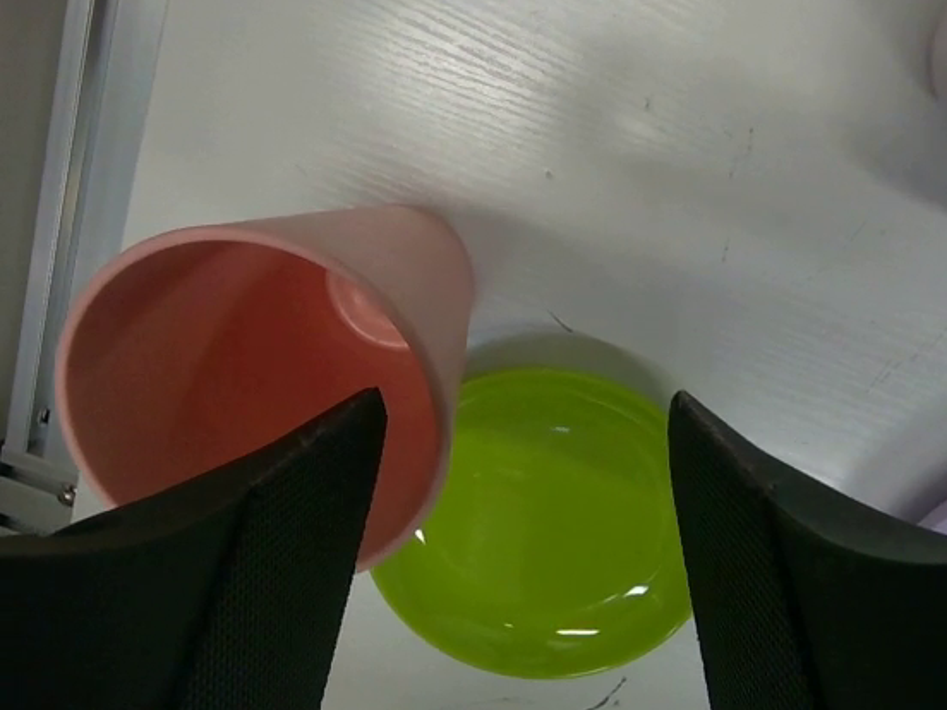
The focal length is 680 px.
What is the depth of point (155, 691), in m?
0.07
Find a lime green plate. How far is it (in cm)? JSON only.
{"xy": [542, 571], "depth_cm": 30.0}
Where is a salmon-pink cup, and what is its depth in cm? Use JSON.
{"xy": [218, 335], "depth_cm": 19.3}
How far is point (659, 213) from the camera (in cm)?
25.4
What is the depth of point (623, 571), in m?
0.30
